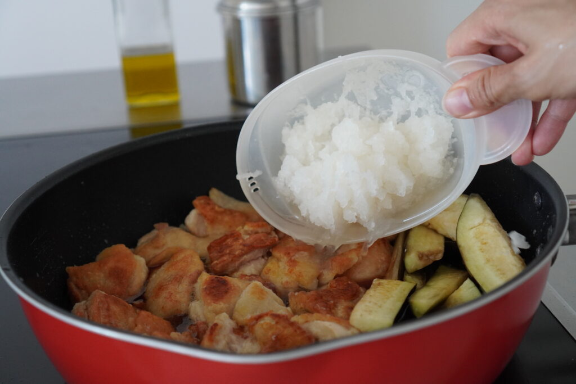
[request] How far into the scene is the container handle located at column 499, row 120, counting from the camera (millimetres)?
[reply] 449 millimetres
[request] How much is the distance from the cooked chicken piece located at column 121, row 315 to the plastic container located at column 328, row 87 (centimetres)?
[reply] 14.8 centimetres
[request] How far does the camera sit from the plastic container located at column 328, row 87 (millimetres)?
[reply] 468 millimetres
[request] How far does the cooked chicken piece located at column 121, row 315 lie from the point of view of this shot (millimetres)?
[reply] 438 millimetres
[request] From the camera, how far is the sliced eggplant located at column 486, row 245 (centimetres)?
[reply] 45.4 centimetres
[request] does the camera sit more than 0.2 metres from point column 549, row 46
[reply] yes
